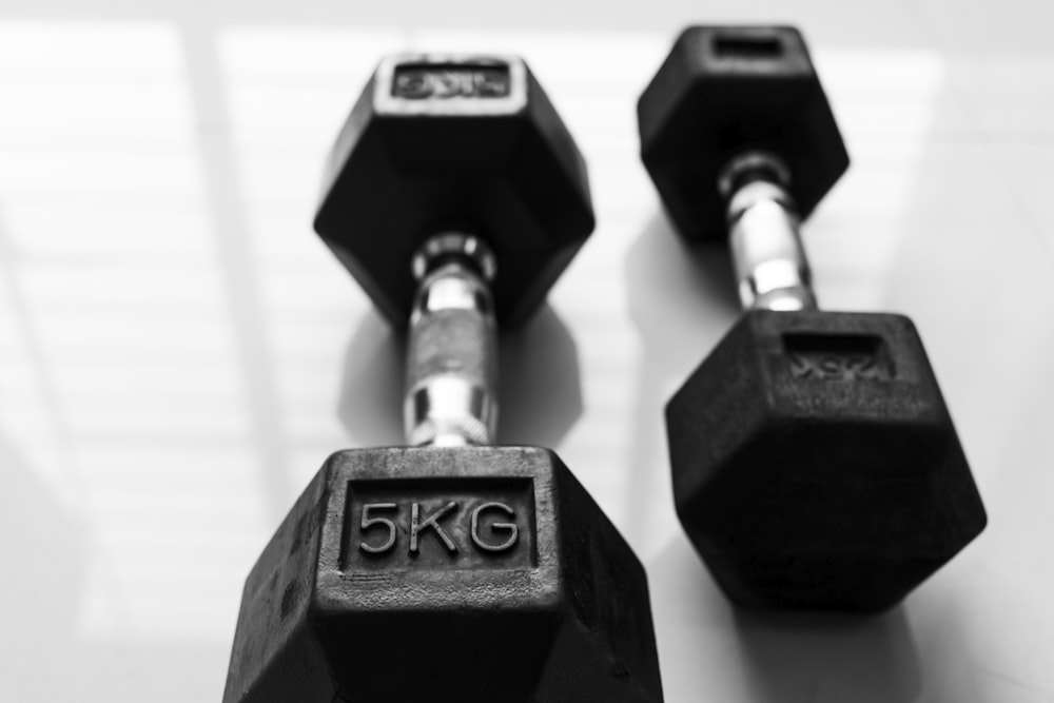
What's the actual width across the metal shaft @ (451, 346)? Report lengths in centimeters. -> 2.6 cm
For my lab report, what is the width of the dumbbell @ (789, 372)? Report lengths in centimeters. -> 7.1 cm
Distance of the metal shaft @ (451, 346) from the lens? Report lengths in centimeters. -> 53.0 cm
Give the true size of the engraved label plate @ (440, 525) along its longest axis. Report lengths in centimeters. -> 4.7 cm
